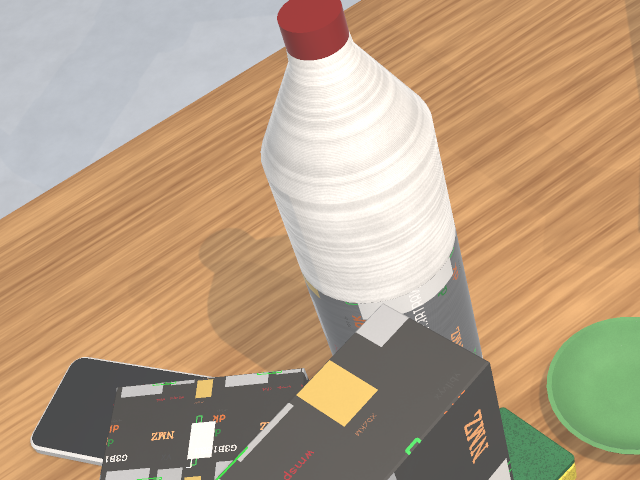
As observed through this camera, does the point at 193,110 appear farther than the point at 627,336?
Yes

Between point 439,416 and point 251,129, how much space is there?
1.910 ft

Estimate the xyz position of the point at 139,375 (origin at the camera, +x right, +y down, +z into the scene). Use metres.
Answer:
(-0.125, 0.094, 0.794)

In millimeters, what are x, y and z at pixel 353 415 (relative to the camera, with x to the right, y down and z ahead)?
(12, 63, 410)

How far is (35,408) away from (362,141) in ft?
1.27

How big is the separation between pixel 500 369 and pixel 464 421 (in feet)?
1.08

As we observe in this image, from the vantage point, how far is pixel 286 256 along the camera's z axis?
0.85m

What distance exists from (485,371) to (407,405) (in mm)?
31

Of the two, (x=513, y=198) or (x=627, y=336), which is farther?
(x=513, y=198)

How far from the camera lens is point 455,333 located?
2.109 ft

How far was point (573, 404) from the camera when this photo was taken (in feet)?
2.30

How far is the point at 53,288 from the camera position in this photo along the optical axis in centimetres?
88.3

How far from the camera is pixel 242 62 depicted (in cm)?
237.6

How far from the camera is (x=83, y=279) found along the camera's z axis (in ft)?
2.89

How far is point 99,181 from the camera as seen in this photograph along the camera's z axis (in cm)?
95.5

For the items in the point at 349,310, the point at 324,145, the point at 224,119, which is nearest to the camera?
the point at 324,145

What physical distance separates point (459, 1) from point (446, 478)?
0.66 meters

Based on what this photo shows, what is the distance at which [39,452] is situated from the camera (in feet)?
2.55

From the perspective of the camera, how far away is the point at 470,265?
80.3cm

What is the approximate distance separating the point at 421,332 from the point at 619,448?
286mm

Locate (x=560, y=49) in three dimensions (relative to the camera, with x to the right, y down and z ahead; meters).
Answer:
(0.196, -0.155, 0.933)

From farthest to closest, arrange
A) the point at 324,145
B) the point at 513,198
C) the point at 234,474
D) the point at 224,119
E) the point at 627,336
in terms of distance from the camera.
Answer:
the point at 224,119 → the point at 513,198 → the point at 627,336 → the point at 324,145 → the point at 234,474

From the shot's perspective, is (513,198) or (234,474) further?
(513,198)
